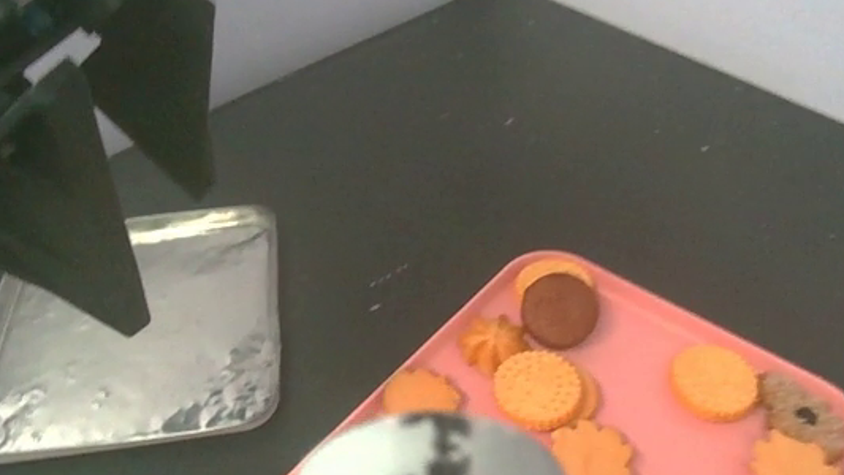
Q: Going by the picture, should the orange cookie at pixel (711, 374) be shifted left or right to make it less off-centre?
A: left
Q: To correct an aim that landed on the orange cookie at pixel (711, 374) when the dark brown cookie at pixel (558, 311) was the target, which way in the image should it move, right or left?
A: left
